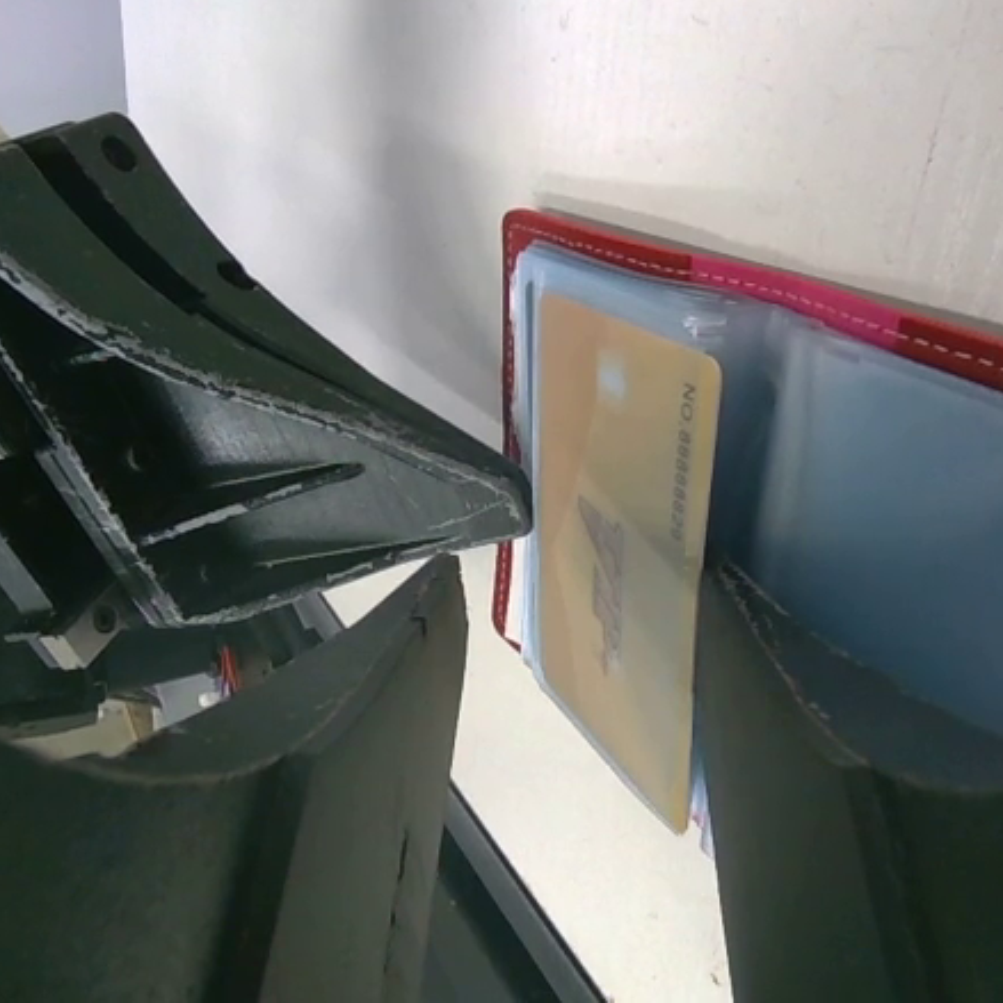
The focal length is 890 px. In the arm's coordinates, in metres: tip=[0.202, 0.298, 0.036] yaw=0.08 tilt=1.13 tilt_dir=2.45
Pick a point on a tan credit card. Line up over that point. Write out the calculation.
Tan credit card: at (624, 403)
Where the gripper would land: (622, 562)
Gap right in the image ≈ 0.003 m
Gap up in the image ≈ 0.028 m
Image right, in the arm's axes = (cos(yaw), sin(yaw)) = (cos(0.08), sin(0.08)) = (0.997, 0.080)
Image up, in the arm's axes = (-sin(yaw), cos(yaw)) = (-0.080, 0.997)
Move = gap right × image right + gap up × image up = 0.003 × (0.997, 0.080) + 0.028 × (-0.080, 0.997) = (0.001, 0.028) m
Goal = tip + move = (0.202, 0.298) + (0.001, 0.028) = (0.203, 0.326) m
Length of the move = √(0.001² + 0.028²) = 0.028 m
Lined up before the move (within 0.02 m)? 0.028 ≥ 0.02, so no
